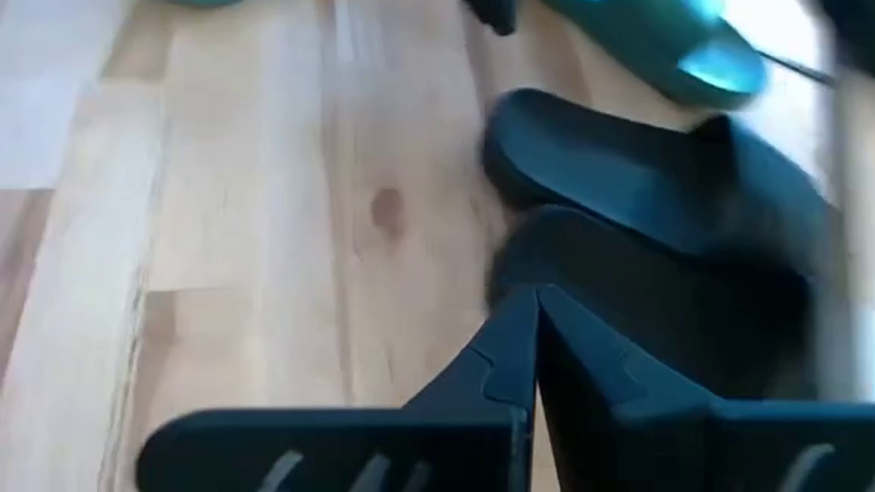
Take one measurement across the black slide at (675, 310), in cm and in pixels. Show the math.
Real span ~ 17.6 cm
Endpoints: (495, 260), (803, 346)
Apparent span = sqrt((803 - 495)**2 + (346 - 260)**2) = 320 px
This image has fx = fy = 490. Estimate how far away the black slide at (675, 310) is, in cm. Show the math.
Distance = focal length * real span / apparent span = 490 * 17.6 / 320 = 26.9 cm
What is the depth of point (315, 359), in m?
0.227
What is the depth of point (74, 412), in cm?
19.5
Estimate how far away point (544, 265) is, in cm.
26.5
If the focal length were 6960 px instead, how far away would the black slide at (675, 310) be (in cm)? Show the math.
Distance = focal length * real span / apparent span = 6960 * 17.6 / 320 = 382.8 cm
